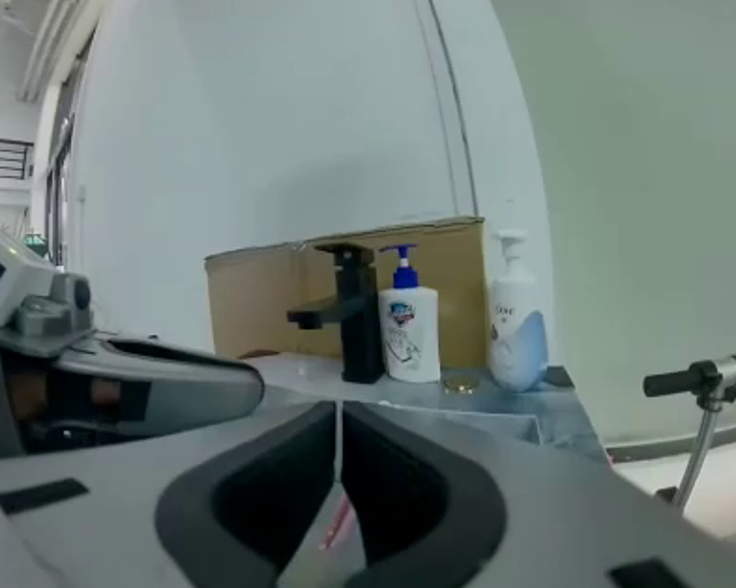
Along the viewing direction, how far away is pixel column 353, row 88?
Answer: 17.3 in
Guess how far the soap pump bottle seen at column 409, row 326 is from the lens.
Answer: 13.1 in
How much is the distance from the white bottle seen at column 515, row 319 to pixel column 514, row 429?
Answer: 4.2 in
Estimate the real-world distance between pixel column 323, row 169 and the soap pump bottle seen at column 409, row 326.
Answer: 13.1 in
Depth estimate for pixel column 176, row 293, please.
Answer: 27.6 in
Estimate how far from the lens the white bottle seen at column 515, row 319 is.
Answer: 10.9 in
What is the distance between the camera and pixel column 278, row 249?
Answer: 20.2 in
